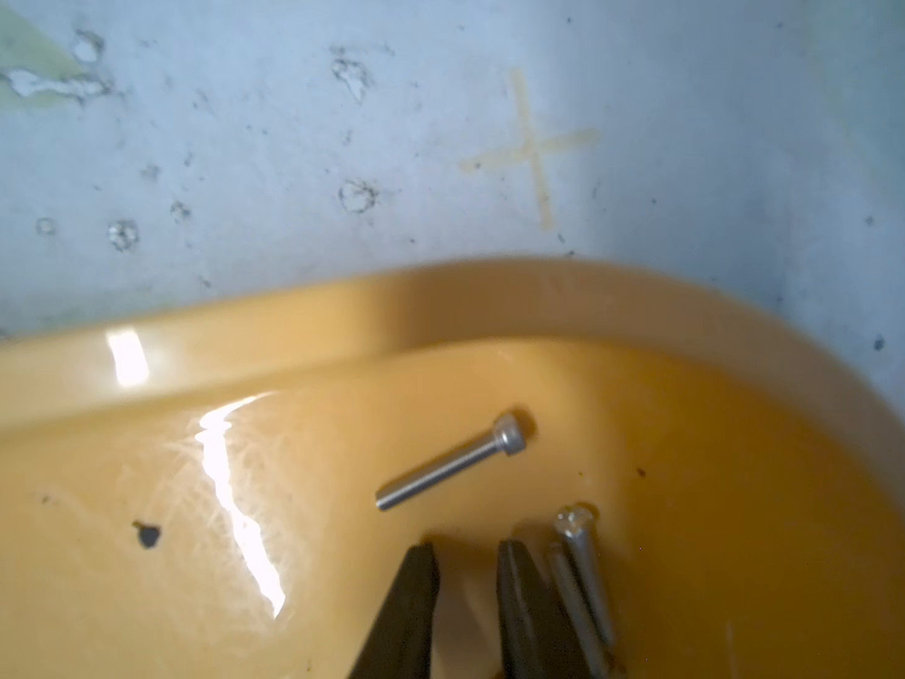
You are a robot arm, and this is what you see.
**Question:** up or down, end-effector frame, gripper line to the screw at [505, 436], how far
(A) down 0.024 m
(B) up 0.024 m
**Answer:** (B)

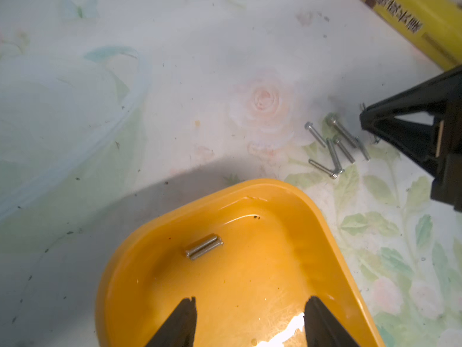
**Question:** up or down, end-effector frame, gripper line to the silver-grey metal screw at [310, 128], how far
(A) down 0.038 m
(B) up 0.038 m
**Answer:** (B)

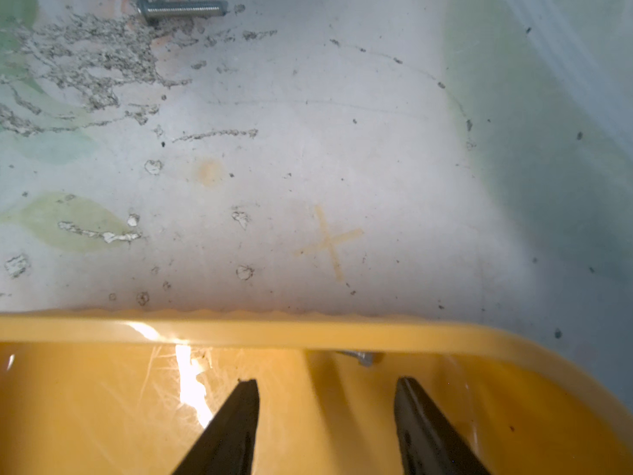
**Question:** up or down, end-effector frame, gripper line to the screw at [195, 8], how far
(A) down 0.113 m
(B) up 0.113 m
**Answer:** (B)

